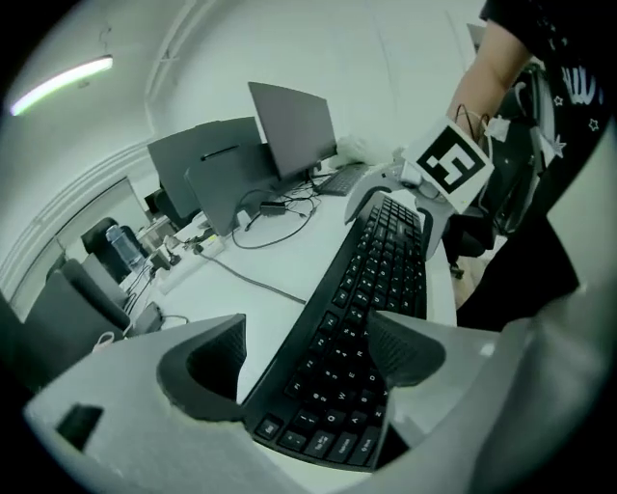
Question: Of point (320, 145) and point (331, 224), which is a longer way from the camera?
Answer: It's point (320, 145).

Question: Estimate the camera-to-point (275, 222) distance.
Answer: That's 0.475 meters.

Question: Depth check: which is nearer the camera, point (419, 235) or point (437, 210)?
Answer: Point (437, 210), I think.

